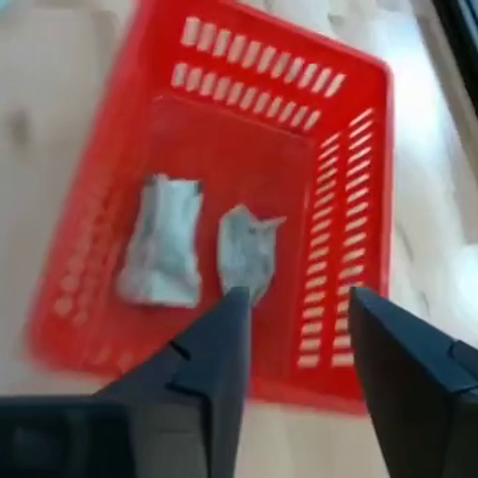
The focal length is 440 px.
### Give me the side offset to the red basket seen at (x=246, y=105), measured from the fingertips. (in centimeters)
Left: 2.2 cm.

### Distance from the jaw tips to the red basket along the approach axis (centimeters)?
13.3 cm.

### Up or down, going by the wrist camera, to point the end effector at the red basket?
Up.

